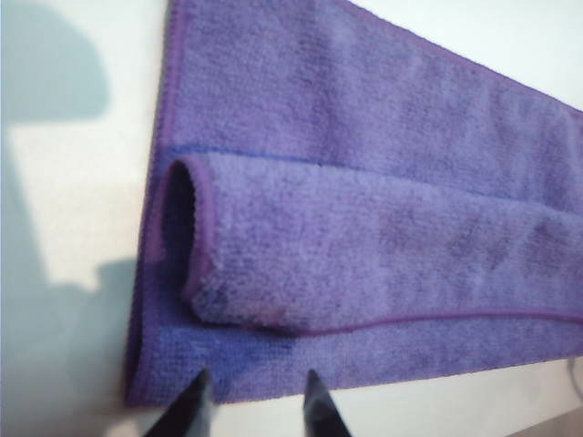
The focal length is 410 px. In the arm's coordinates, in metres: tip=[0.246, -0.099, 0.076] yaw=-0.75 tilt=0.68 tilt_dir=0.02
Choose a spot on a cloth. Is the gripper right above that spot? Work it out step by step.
Cloth: pixel (364, 227)
Where the gripper would land: (198, 327)
Error right in the image ≈ 0.054 m
Error up in the image ≈ 0.033 m
Image right, in the arm's axes = (cos(yaw), sin(yaw)) = (cos(-0.75), sin(-0.75)) = (0.732, -0.682)
Image up, in the arm's axes = (-sin(yaw), cos(yaw)) = (0.682, 0.732)
Move = error right * image right + error up * image up = 0.054 * (0.732, -0.682) + 0.033 * (0.682, 0.732) = (0.062, -0.013) m
Goal = tip + move = (0.246, -0.099) + (0.062, -0.013) = (0.308, -0.112) m
Length of the move = sqrt(0.062^2 + (-0.013)^2) = 0.063 m
Lined up (within 0.02 m)? 0.063 >= 0.02, so no
